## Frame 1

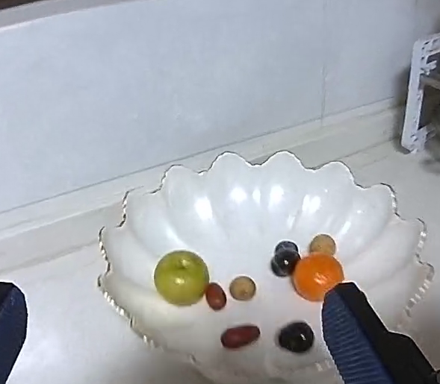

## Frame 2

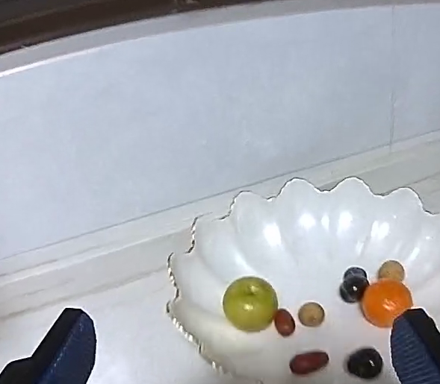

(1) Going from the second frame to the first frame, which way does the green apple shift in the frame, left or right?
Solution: left
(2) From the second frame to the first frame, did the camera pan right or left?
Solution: right
